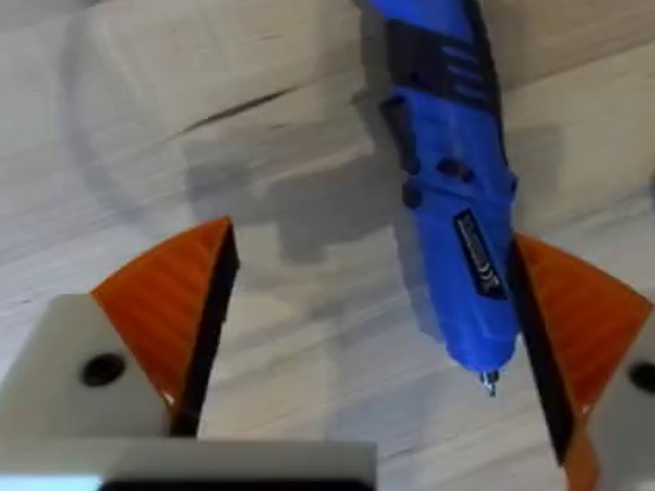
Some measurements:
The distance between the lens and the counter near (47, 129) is 26.2 centimeters.
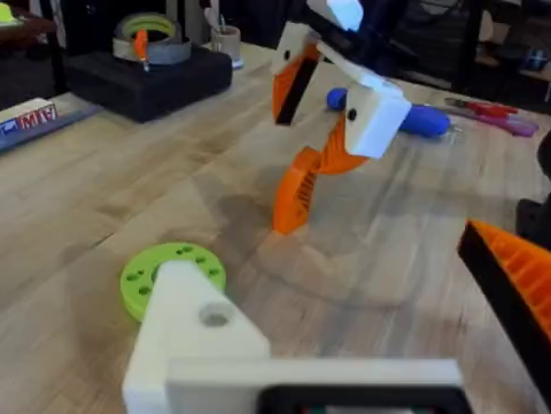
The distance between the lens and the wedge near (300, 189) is 42.7 centimeters.
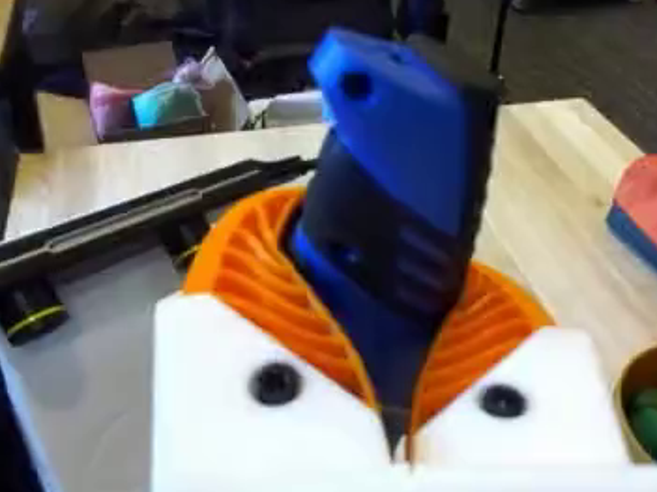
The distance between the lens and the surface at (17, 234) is 72.2 centimeters.
